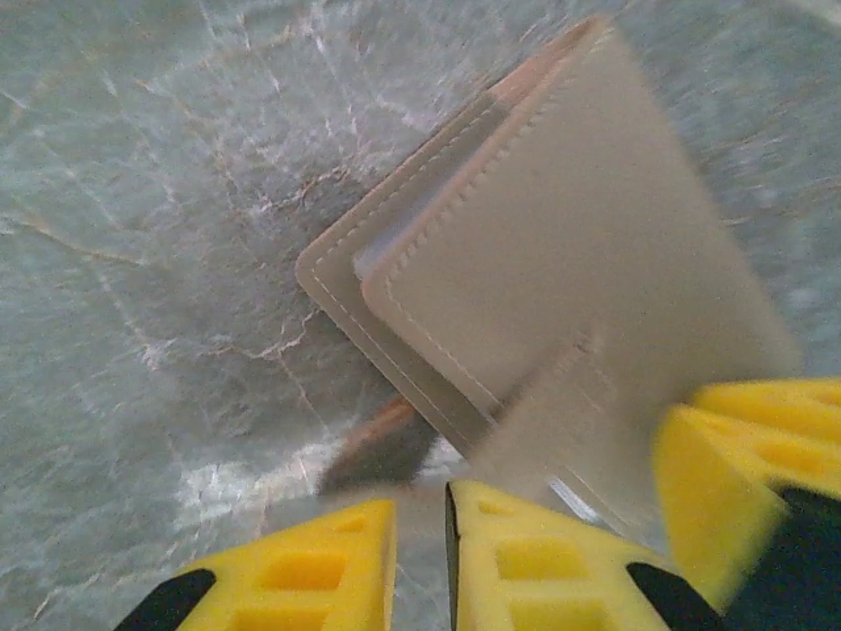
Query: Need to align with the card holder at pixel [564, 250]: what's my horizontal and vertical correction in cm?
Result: 2.8 cm right, 3.9 cm up
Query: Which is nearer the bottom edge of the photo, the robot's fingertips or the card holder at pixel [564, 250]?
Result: the robot's fingertips
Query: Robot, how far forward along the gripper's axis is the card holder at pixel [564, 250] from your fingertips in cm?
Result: around 2.9 cm
